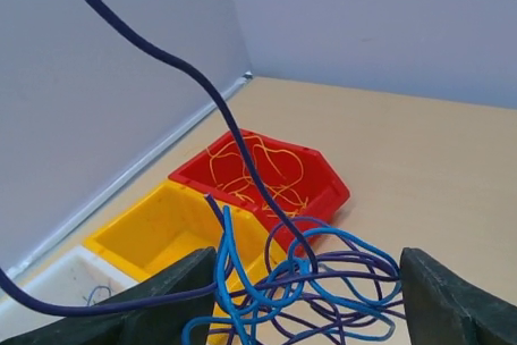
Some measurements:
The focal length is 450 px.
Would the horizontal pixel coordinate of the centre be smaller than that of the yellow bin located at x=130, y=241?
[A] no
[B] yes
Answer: A
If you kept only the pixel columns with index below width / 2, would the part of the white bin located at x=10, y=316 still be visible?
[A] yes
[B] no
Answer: A
